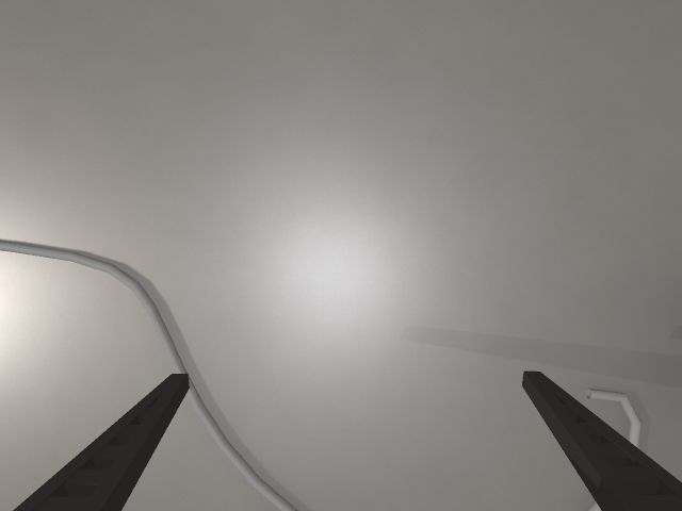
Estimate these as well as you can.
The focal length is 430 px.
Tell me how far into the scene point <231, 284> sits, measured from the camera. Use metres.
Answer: Maybe 0.147 m.
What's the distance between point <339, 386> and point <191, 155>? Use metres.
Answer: About 0.094 m.
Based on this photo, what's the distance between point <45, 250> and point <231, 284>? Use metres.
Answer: Close to 0.064 m.
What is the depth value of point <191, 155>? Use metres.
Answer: About 0.147 m from the camera.
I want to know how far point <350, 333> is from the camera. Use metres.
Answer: Its depth is about 0.145 m.
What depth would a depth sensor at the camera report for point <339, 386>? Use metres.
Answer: About 0.145 m from the camera.
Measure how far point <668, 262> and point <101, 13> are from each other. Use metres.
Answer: ~0.210 m
